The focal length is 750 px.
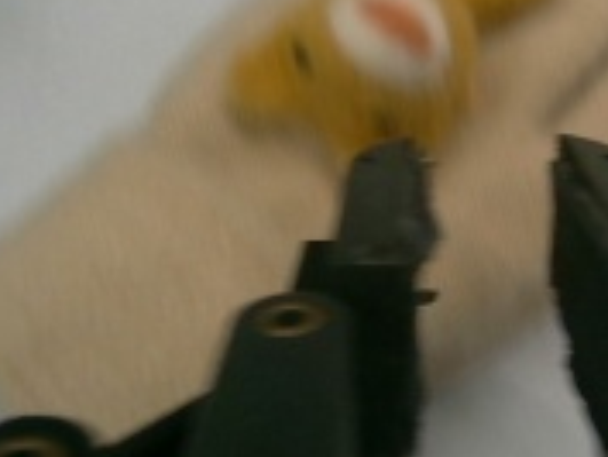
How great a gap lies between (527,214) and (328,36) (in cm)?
5.6

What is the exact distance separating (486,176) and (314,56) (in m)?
0.045

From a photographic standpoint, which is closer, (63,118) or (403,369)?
(403,369)

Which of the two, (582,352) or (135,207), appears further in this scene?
(135,207)

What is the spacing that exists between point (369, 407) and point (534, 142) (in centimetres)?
9.9

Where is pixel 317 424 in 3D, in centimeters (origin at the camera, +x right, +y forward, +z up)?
(0.1, 6.2, -1.6)

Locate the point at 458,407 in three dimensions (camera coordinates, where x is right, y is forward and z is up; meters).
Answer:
(0.033, 0.156, -0.037)

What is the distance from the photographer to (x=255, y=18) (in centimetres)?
21.6

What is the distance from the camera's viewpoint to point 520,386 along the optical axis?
0.505ft

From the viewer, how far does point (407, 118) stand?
0.150 metres

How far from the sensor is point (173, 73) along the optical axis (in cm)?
21.8

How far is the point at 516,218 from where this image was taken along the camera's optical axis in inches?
6.09

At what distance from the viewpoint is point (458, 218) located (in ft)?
0.510

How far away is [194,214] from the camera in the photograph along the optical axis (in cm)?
18.6

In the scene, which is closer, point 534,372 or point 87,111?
point 534,372

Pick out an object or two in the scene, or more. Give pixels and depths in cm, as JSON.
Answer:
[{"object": "glove", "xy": [249, 207], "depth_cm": 18.2}]

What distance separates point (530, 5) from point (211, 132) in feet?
0.282

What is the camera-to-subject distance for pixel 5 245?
0.660 feet
